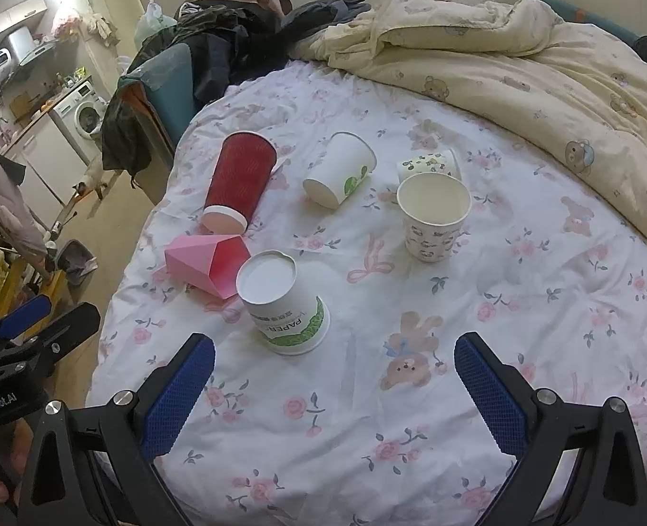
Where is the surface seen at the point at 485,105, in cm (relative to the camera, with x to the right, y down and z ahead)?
(26.1, -25.4, 37.1)

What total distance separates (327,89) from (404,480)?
674 millimetres

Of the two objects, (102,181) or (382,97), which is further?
(102,181)

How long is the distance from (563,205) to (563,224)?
3.4 cm

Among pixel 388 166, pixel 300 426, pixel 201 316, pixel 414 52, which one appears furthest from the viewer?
pixel 414 52

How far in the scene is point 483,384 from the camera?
82mm

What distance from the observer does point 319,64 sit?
710 mm

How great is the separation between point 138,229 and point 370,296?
1413 millimetres

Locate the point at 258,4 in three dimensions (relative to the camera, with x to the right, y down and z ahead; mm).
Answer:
(-288, -1077, 851)

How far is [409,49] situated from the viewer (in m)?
0.459

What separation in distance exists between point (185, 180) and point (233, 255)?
0.749ft

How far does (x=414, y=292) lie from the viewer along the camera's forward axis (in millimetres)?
277

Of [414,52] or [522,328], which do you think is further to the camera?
[414,52]

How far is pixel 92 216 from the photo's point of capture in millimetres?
1554

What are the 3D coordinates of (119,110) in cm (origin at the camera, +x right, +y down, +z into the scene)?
(-63.7, -46.0, 65.0)

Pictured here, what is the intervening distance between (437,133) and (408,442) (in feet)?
1.374

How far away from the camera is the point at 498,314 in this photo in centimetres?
23.8

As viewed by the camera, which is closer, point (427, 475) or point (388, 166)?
point (427, 475)

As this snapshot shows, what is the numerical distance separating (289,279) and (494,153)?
1.110 feet

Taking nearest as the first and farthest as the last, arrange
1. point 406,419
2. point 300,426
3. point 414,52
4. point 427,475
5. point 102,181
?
point 427,475 → point 406,419 → point 300,426 → point 414,52 → point 102,181

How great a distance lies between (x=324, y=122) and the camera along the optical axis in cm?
49.5

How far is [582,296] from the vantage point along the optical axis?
210 mm

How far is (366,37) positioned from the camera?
0.531 meters
